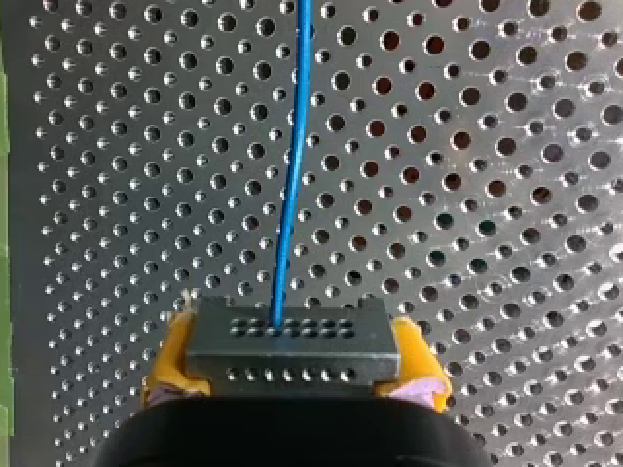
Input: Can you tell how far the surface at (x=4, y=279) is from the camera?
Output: 376 mm
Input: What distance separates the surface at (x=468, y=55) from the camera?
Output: 270 mm
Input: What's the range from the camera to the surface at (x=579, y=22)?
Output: 256 mm
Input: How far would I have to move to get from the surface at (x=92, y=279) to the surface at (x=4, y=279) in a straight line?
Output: 67 mm
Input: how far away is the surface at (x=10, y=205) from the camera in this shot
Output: 356 mm
